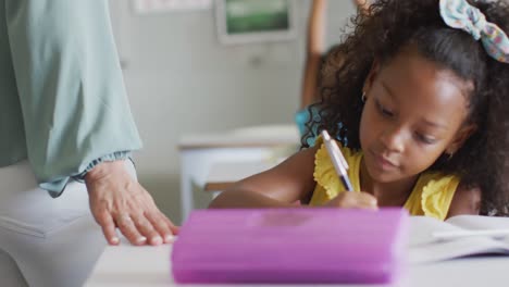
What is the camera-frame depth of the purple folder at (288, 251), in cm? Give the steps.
Opposite edges: (173, 245), (404, 245)
Real size across the line of sight ~ 22.1 cm
Apparent size = 404 - 173 = 231 px
Focal length ~ 1110 px
Distance = focal length * real size / apparent size = 1110 * 22.1 / 231 = 106.2 cm
